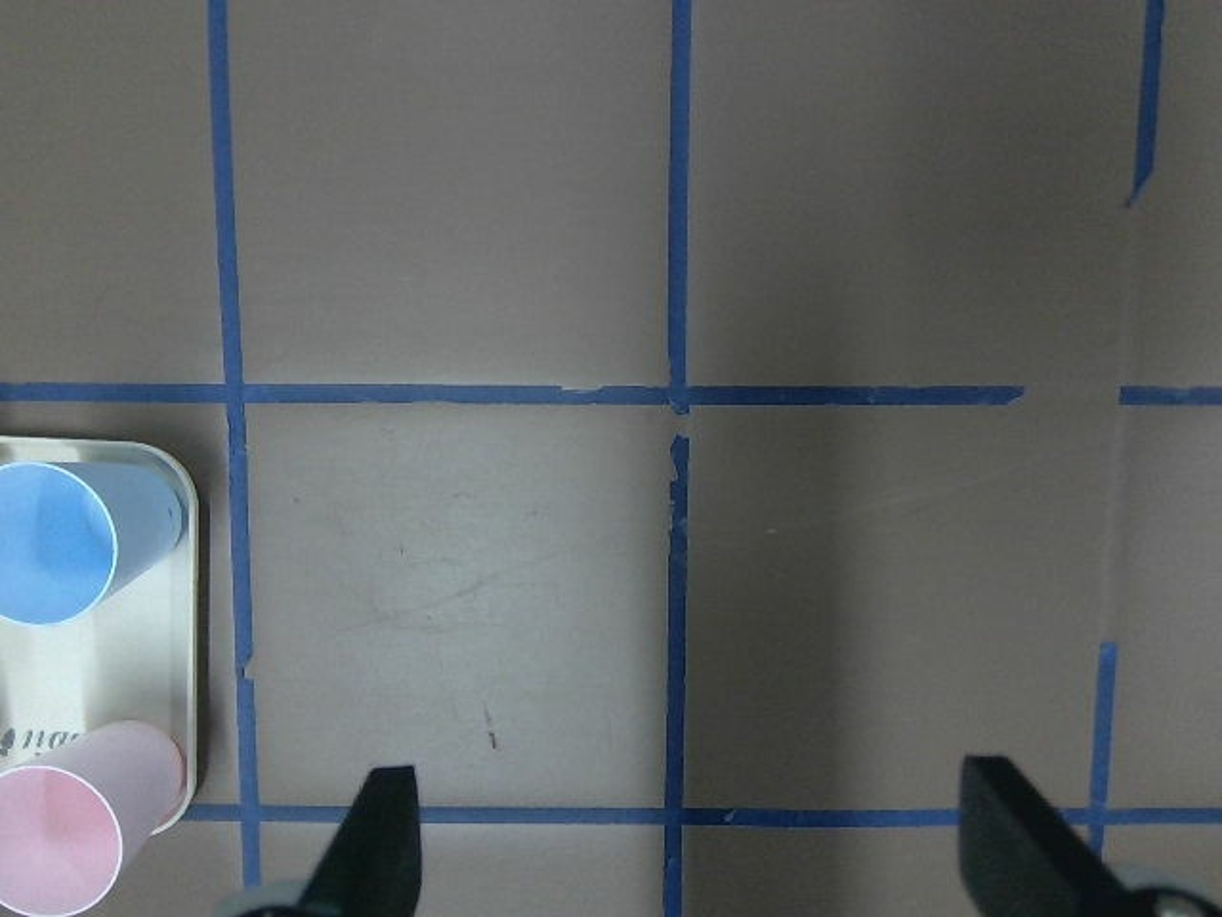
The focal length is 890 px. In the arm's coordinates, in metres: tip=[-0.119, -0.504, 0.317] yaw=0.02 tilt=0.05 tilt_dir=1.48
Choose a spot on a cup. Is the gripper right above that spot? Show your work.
Cup: at (86, 526)
Where the gripper would land: (641, 526)
Offset right in the image ≈ -0.290 m
Offset up in the image ≈ 0.011 m
Image right, in the arm's axes = (cos(yaw), sin(yaw)) = (cos(0.02), sin(0.02)) = (1.000, 0.020)
Image up, in the arm's axes = (-sin(yaw), cos(yaw)) = (-0.020, 1.000)
Move = offset right × image right + offset up × image up = -0.290 × (1.000, 0.020) + 0.011 × (-0.020, 1.000) = (-0.290, 0.005) m
Target = tip + move = (-0.119, -0.504) + (-0.290, 0.005) = (-0.409, -0.499) m
Length of the move = √((-0.290)² + 0.005²) = 0.290 m
Lined up (within 0.02 m)? 0.290 ≥ 0.02, so no
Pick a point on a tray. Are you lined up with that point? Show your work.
Tray: at (125, 660)
Where the gripper would land: (641, 526)
Offset right in the image ≈ -0.290 m
Offset up in the image ≈ -0.068 m
Image right, in the arm's axes = (cos(yaw), sin(yaw)) = (cos(0.02), sin(0.02)) = (1.000, 0.020)
Image up, in the arm's axes = (-sin(yaw), cos(yaw)) = (-0.020, 1.000)
Move = offset right × image right + offset up × image up = -0.290 × (1.000, 0.020) + (-0.068) × (-0.020, 1.000) = (-0.289, -0.074) m
Target = tip + move = (-0.119, -0.504) + (-0.289, -0.074) = (-0.408, -0.578) m
Length of the move = √((-0.289)² + (-0.074)²) = 0.298 m
Lined up (within 0.02 m)? 0.298 ≥ 0.02, so no
